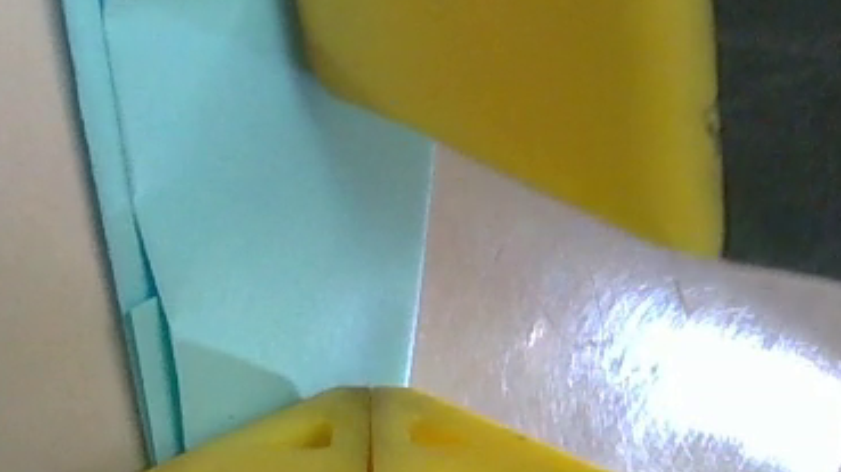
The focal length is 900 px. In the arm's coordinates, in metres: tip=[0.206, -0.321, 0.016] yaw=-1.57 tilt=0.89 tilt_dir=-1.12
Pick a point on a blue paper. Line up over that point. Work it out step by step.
Blue paper: pixel (242, 131)
Where the gripper would land: (332, 421)
Gap right in the picture ≈ -0.012 m
Gap up in the picture ≈ 0.033 m
Picture right, in the arm's axes = (cos(yaw), sin(yaw)) = (cos(-1.57), sin(-1.57)) = (0.001, -1.000)
Picture up, in the arm's axes = (-sin(yaw), cos(yaw)) = (1.000, 0.001)
Move = gap right × picture right + gap up × picture up = -0.012 × (0.001, -1.000) + 0.033 × (1.000, 0.001) = (0.033, 0.012) m
Goal = tip + move = (0.206, -0.321) + (0.033, 0.012) = (0.239, -0.309) m
Length of the move = √(0.033² + 0.012²) = 0.035 m
Lined up before moving (within 0.02 m)? 0.035 ≥ 0.02, so no
